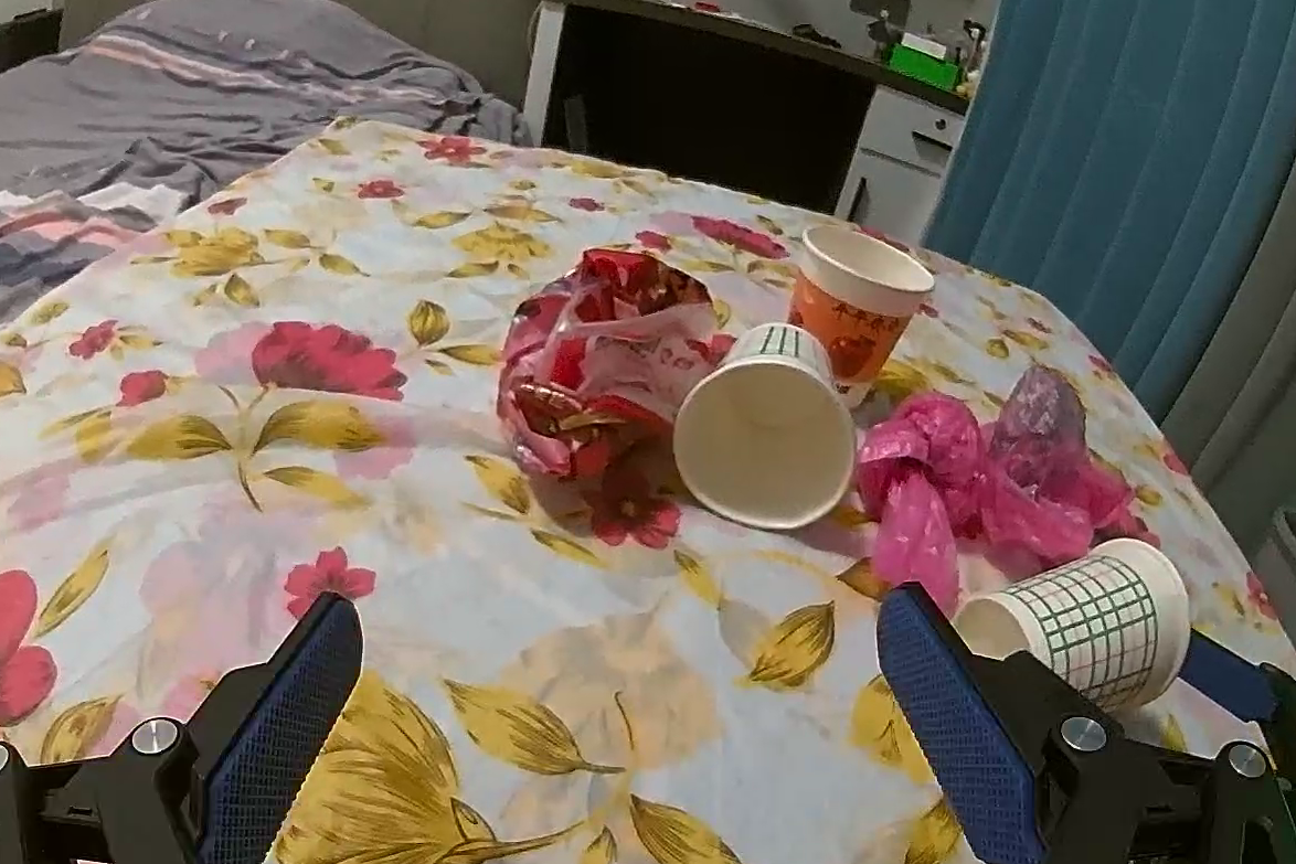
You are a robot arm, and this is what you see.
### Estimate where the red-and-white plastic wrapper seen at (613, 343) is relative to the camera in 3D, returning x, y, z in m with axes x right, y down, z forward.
-0.003, -0.027, 0.245

